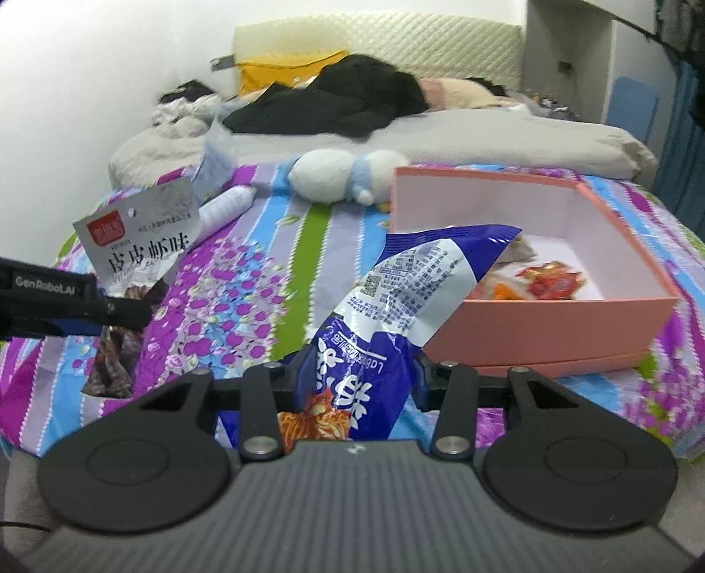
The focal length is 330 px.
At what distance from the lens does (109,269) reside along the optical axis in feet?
0.69

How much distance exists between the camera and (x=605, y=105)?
134.5 cm

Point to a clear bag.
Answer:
[216, 162]

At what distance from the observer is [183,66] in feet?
5.50

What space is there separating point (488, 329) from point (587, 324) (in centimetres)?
10.5

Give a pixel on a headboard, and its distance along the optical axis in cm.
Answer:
(378,39), 158.7 cm

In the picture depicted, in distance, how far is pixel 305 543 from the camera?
34 millimetres

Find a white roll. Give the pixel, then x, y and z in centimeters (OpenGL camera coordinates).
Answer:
[229,206], at (-25.1, 12.8, -59.4)

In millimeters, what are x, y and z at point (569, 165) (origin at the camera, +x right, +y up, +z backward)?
(582, 296, -732)

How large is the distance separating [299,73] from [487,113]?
1168 millimetres

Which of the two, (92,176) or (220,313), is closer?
(220,313)

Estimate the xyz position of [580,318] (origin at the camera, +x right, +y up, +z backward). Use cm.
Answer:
(20.6, -4.3, -25.2)

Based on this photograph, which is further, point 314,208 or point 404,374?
point 314,208

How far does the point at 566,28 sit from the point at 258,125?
84.00 inches

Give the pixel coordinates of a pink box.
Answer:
(550, 326)

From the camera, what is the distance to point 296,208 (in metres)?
0.63

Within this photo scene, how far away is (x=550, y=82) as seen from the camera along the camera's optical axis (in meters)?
1.66

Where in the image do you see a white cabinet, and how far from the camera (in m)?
(568, 53), 1.495 m

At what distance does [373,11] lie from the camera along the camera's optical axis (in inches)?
59.89

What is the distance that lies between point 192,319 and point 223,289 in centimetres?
7.2

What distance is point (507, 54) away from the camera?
1575 mm

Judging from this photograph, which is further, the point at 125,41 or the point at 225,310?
the point at 125,41
